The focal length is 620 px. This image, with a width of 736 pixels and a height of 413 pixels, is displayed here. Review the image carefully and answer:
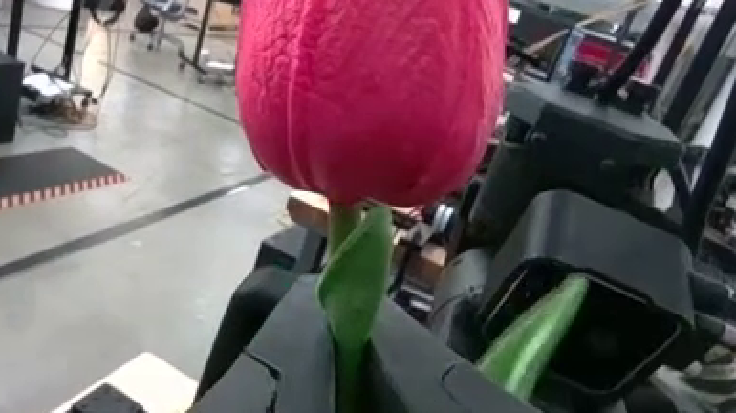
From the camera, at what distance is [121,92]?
509.2 centimetres

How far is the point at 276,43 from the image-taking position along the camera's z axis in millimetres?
80

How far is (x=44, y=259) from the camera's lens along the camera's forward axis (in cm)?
256.7

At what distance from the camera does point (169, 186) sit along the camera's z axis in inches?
147.24

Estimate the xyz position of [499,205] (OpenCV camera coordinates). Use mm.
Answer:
(49, 0, 246)

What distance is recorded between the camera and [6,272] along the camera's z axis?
2.386 m

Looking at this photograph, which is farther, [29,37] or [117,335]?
[29,37]

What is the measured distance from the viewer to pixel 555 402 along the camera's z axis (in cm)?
20.5

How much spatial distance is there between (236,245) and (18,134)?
168.3cm

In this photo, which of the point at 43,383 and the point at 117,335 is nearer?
the point at 43,383

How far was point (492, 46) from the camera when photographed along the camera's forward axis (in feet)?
0.278

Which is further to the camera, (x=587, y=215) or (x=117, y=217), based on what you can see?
(x=117, y=217)

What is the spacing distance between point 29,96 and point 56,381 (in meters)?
2.819

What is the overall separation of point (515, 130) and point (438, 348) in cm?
17.5

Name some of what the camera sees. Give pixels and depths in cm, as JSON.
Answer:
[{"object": "red tulip", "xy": [368, 27], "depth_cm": 7.7}]

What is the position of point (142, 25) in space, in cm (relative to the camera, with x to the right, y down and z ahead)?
(-224.6, -180.0, 590.4)

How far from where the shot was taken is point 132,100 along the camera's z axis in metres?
5.056

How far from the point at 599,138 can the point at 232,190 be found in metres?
3.909
